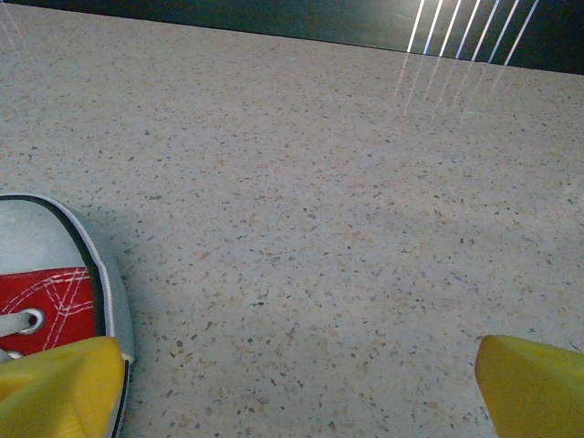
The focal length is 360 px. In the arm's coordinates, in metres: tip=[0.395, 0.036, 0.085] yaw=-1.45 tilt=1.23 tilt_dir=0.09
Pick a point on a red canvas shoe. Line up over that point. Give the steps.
Red canvas shoe: pixel (61, 287)
Going straight down, the gripper lands at: (284, 431)
Offset right in the picture: about -0.093 m
Offset up in the picture: about 0.041 m
Picture right, in the arm's axes = (cos(yaw), sin(yaw)) = (cos(-1.45), sin(-1.45)) = (0.121, -0.993)
Picture up, in the arm's axes = (-sin(yaw), cos(yaw)) = (0.993, 0.121)
Move = offset right * picture right + offset up * picture up = -0.093 * (0.121, -0.993) + 0.041 * (0.993, 0.121) = (0.029, 0.097) m
Goal = tip + move = (0.395, 0.036) + (0.029, 0.097) = (0.424, 0.133) m
Length of the move = sqrt(0.029^2 + 0.097^2) = 0.101 m
Lined up already (within 0.02 m)? 0.101 >= 0.02, so no
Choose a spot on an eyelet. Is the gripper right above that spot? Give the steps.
Eyelet: pixel (35, 314)
Going straight down, the gripper lands at: (284, 431)
Offset right in the picture: about -0.097 m
Offset up in the picture: about 0.029 m
Picture right, in the arm's axes = (cos(yaw), sin(yaw)) = (cos(-1.45), sin(-1.45)) = (0.121, -0.993)
Picture up, in the arm's axes = (-sin(yaw), cos(yaw)) = (0.993, 0.121)
Move = offset right * picture right + offset up * picture up = -0.097 * (0.121, -0.993) + 0.029 * (0.993, 0.121) = (0.017, 0.100) m
Goal = tip + move = (0.395, 0.036) + (0.017, 0.100) = (0.412, 0.136) m
Length of the move = sqrt(0.017^2 + 0.100^2) = 0.101 m
Lined up (within 0.02 m)? 0.101 >= 0.02, so no
